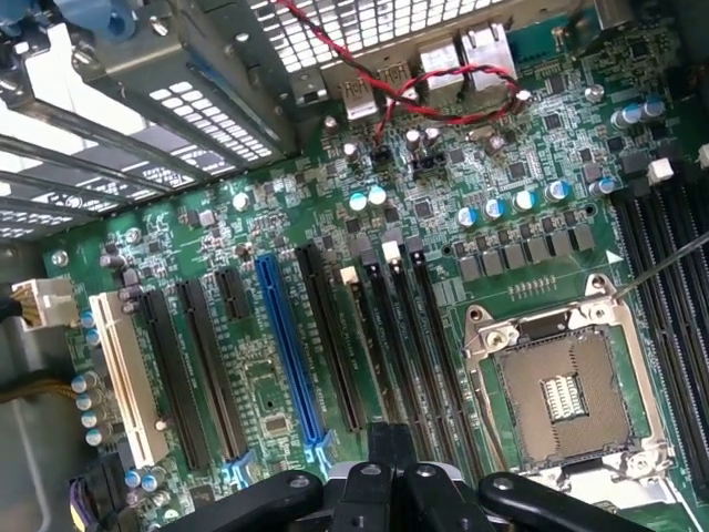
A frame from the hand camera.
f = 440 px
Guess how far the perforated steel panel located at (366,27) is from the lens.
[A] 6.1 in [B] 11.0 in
[A] 6.1 in
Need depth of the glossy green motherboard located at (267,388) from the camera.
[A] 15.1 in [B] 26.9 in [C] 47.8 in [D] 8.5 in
[D] 8.5 in
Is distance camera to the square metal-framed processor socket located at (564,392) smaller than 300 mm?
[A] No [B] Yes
[B] Yes
